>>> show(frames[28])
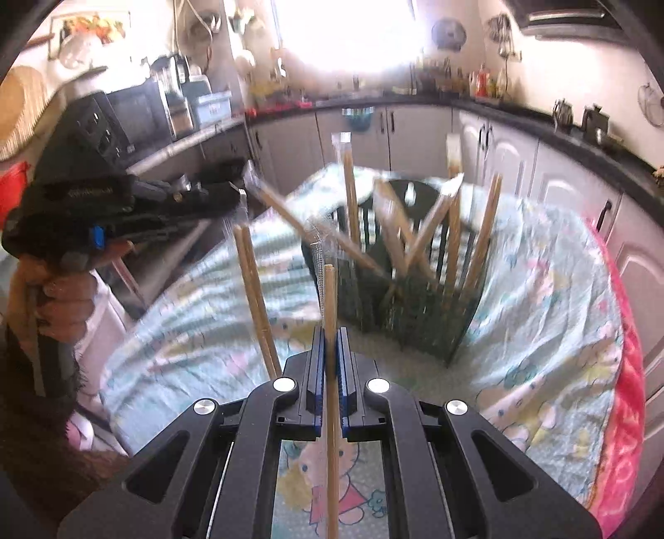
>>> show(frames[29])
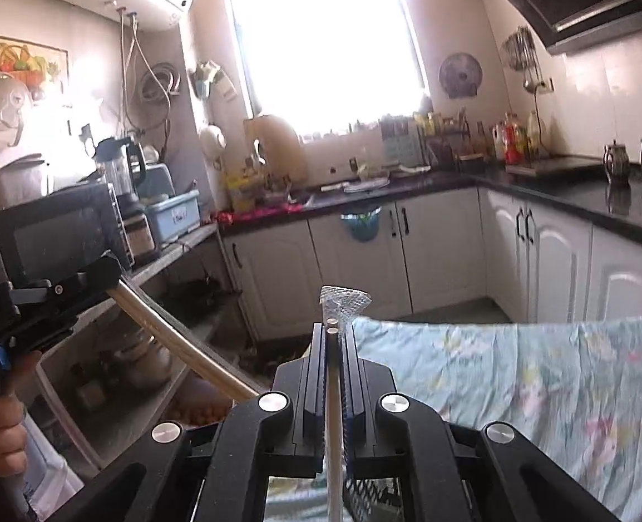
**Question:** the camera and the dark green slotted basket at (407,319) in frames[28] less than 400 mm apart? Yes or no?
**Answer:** yes

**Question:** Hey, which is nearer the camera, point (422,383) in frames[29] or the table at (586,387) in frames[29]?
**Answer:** the table at (586,387) in frames[29]

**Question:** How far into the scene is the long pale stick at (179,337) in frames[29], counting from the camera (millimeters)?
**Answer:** around 192 mm

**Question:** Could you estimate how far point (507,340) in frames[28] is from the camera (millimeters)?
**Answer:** around 249 mm

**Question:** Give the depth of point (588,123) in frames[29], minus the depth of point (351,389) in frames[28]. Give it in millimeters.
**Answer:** 1063 mm

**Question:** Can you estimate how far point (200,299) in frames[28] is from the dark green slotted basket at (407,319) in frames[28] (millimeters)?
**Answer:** around 334 mm

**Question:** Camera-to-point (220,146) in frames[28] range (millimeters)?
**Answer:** around 1466 mm

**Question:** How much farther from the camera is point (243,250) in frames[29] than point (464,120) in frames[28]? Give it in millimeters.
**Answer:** 578 mm

